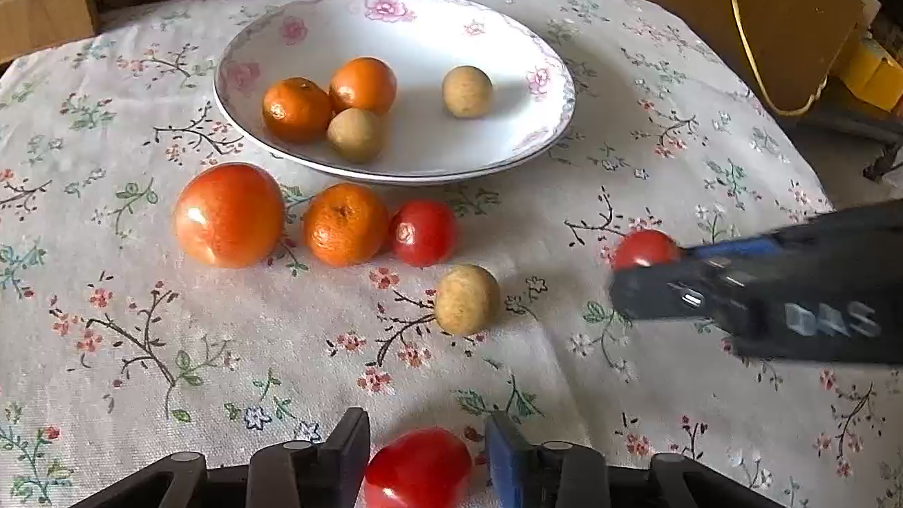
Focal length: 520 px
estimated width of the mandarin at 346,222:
3.3 cm.
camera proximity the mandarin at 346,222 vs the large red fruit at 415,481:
The large red fruit.
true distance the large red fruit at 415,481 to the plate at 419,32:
26.6 cm.
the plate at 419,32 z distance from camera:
28.9 cm.
